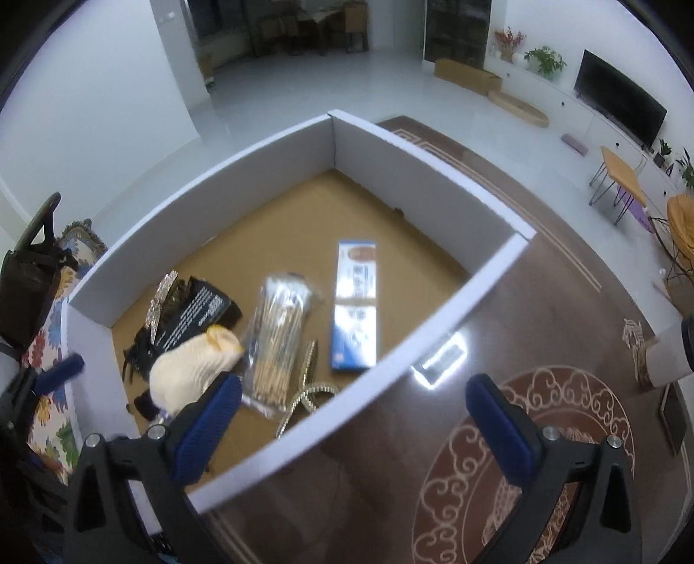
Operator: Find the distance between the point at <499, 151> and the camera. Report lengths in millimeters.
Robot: 1263
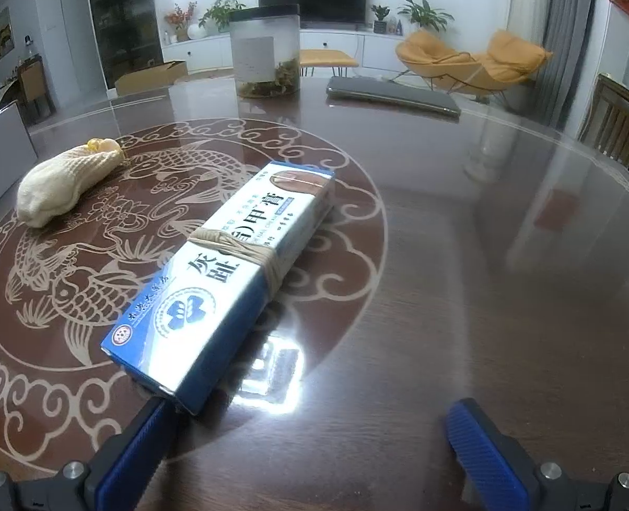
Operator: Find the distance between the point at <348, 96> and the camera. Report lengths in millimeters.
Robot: 356
